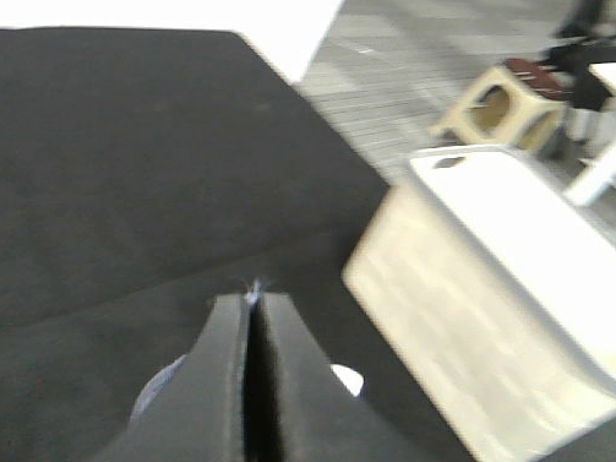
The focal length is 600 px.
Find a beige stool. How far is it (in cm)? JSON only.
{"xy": [513, 106], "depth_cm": 296.7}
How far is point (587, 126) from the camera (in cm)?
354.9
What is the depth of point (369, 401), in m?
0.705
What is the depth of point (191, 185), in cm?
86.2
